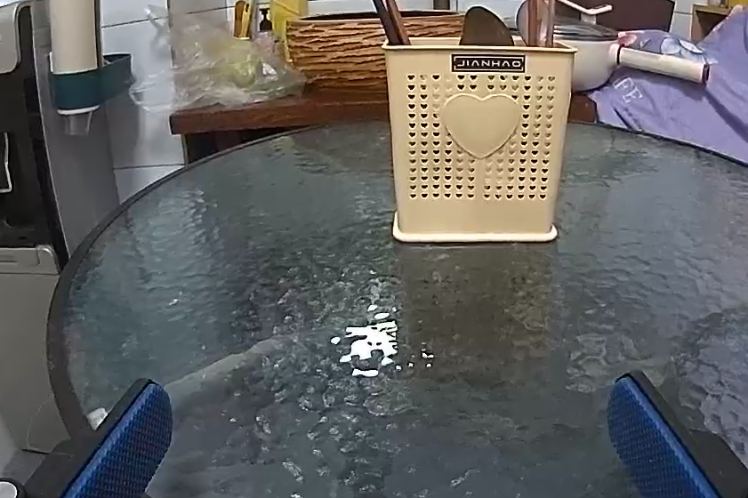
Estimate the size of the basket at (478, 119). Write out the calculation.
True size ≈ 12.9 cm
Edge pixels: (392, 141), (563, 141)
Apparent size = 563 − 392 = 171 px
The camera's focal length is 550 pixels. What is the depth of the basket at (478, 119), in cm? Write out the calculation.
Depth = focal length × true size / apparent size = 550 × 12.9 / 171 = 41.5 cm
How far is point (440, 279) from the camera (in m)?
0.389
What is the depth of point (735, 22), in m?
1.073
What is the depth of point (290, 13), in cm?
122.6
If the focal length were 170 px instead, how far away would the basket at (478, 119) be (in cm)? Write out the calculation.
Depth = focal length × true size / apparent size = 170 × 12.9 / 171 = 12.8 cm
